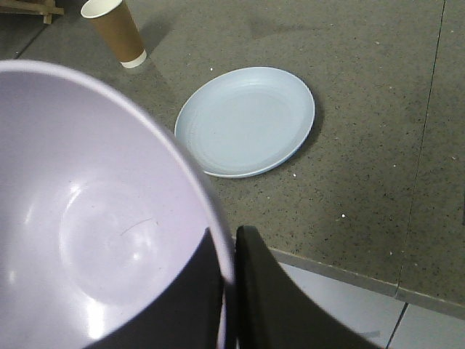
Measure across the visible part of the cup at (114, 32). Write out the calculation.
Actual size ≈ 6.7 cm
Endpoints: (104, 40), (132, 18)
Size in pixels = √((132 - 104)² + (40 - 18)²) = 36 px
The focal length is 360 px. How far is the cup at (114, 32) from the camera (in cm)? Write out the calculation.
Depth = focal length × actual size / size in pixels = 360 × 6.7 / 36 = 67.0 cm
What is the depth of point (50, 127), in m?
0.139
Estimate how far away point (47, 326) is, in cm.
15.2
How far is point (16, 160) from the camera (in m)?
0.147
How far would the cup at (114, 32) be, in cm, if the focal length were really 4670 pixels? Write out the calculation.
Depth = focal length × actual size / size in pixels = 4670 × 6.7 / 36 = 869.1 cm
